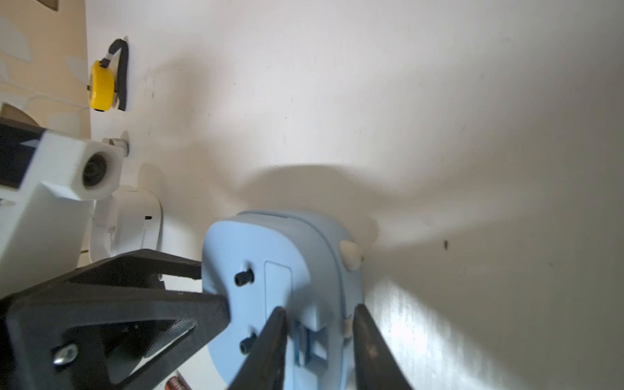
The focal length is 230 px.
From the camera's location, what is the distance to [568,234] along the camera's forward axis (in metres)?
0.073

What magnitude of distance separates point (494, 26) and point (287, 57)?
3.92 inches

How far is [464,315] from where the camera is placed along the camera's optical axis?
3.63 inches

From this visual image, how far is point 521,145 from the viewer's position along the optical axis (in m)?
0.078

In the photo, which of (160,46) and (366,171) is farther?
(160,46)

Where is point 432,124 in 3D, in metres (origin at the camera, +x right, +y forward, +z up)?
(0.050, 0.093, 0.027)

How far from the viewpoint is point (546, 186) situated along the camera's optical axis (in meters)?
0.075

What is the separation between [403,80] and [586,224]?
0.077 metres

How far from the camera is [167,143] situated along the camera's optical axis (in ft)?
0.793

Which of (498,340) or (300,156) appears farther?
(300,156)

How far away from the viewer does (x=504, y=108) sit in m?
0.080

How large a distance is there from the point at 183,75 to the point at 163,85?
0.158 ft

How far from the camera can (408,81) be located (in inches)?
3.84

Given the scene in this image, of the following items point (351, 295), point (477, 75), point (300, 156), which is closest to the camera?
point (477, 75)

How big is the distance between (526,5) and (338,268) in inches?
4.45

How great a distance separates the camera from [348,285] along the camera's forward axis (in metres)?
0.107

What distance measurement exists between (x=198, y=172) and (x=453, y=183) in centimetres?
19.2

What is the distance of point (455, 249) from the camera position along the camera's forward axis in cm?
9.2

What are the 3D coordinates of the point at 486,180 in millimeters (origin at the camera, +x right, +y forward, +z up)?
(65, 85, 5)

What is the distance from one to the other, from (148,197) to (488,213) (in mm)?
304

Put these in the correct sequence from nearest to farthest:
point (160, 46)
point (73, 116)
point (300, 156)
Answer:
point (300, 156), point (160, 46), point (73, 116)

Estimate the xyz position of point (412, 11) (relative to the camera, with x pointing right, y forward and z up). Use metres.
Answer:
(0.043, 0.095, 0.073)
